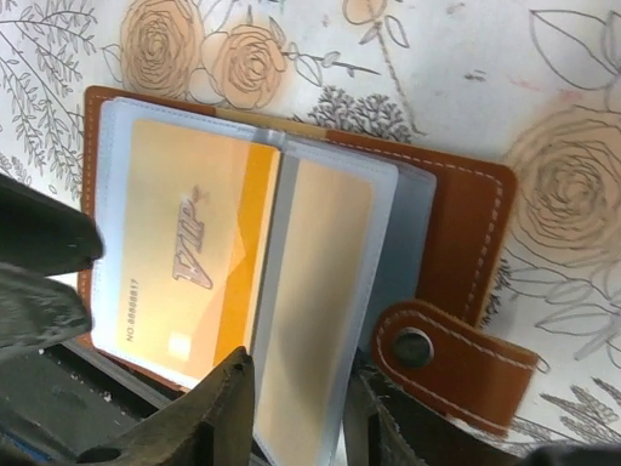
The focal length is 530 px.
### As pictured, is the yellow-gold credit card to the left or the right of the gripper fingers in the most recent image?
left

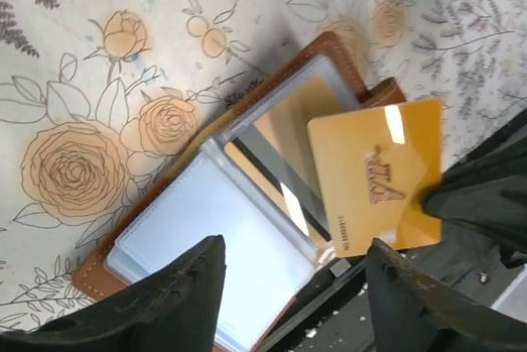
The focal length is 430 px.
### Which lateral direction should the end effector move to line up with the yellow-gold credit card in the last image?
right

